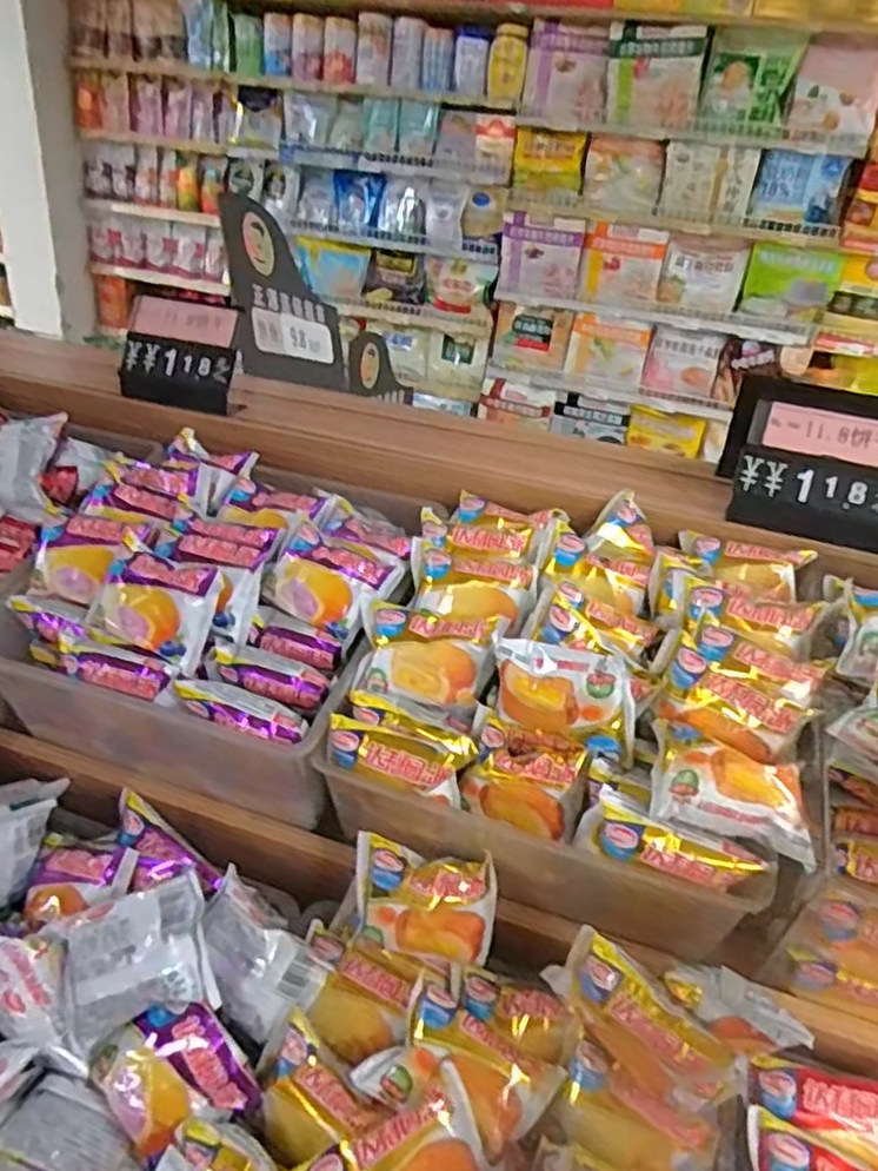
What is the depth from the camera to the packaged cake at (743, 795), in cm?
45.7
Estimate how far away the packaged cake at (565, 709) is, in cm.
50.3
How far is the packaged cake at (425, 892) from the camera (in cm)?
50.7
